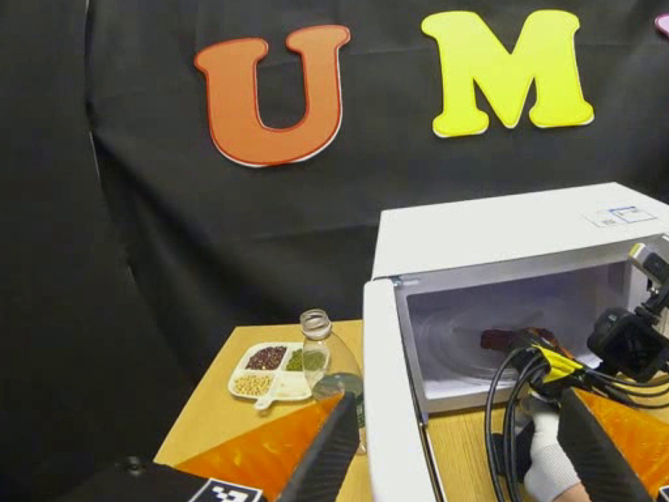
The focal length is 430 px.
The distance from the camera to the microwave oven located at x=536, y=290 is 583 mm.
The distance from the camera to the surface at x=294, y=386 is 572 mm.
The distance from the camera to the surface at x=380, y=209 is 781 mm.
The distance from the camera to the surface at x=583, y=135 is 694 mm.
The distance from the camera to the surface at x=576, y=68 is 660 mm.
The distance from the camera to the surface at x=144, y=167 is 779 mm.
